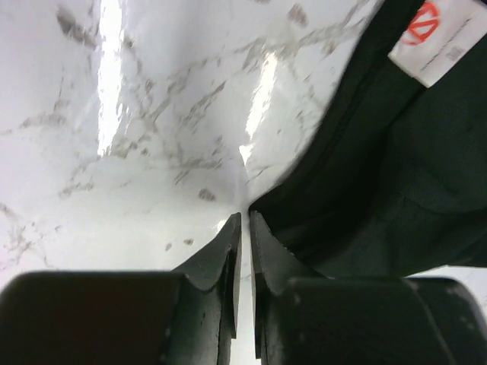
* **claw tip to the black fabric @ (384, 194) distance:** 8.2cm
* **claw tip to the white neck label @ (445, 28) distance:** 11.6cm
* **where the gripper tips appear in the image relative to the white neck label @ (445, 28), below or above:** below
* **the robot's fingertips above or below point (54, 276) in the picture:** above
